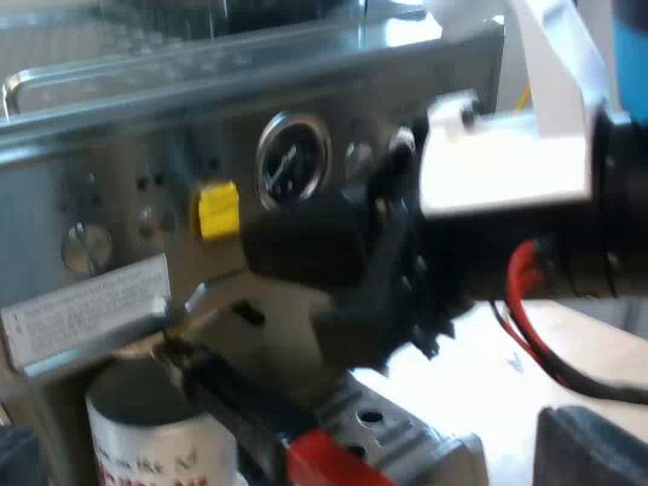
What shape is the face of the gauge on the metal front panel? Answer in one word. Round
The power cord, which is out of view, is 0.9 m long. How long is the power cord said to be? 0.9 m long
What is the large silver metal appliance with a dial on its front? It is an espresso machine.
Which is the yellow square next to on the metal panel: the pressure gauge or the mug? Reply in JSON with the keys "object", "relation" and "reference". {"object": "yellow square", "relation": "next to", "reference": "pressure gauge"}
How long is the label plate at [86, 312] in actual size? No need to be exact. Use a full sentence. In real life, the label plate at [86, 312] is about 69 millimeters long.
Find the real distance, not the image one, between the label plate at [86, 312] and the white mug at [163, 484]. No need to be exact. Use a full sentence. As the crow flies, the label plate at [86, 312] to the white mug at [163, 484] is 143 millimeters.
